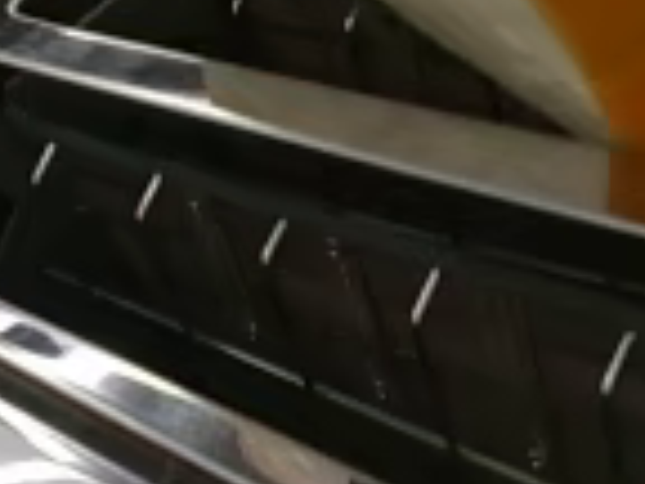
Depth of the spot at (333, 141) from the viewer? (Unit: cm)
around 16.7cm
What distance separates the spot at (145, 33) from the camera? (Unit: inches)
around 9.4in
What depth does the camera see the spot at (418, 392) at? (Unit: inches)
around 7.0in
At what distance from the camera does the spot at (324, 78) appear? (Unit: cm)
around 23.5cm
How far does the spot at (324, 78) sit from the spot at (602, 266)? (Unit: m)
around 0.098m
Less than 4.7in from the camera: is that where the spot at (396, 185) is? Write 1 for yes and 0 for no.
0
